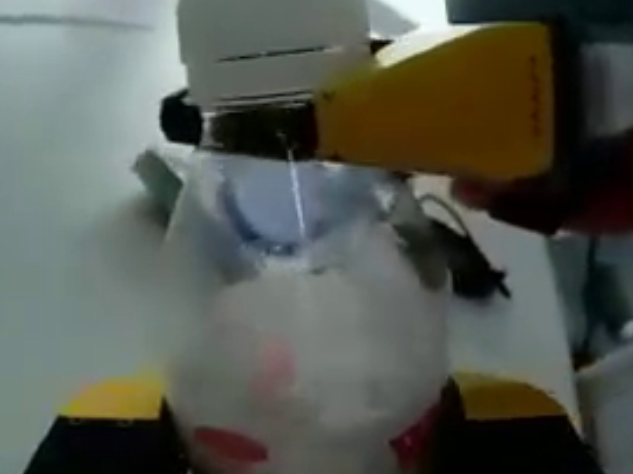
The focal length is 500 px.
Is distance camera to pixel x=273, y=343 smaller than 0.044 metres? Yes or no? no
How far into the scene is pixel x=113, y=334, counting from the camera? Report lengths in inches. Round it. 8 inches
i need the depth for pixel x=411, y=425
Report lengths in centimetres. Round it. 9 centimetres
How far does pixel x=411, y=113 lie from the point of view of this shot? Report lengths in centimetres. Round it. 7 centimetres
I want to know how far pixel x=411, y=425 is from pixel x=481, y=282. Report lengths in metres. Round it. 0.38 metres
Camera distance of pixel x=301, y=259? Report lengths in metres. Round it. 0.08 metres
